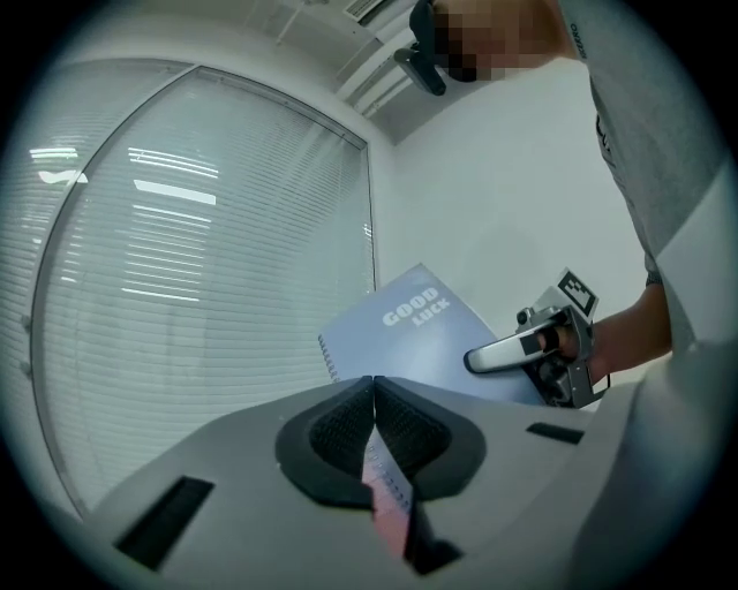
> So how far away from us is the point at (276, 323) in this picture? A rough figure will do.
About 43 cm.
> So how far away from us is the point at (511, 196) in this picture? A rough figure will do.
About 56 cm.
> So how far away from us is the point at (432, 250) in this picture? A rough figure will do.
About 83 cm.
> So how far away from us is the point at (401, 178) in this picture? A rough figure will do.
About 104 cm.
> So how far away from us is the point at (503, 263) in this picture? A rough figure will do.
About 58 cm.
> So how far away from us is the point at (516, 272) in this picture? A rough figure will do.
About 54 cm.
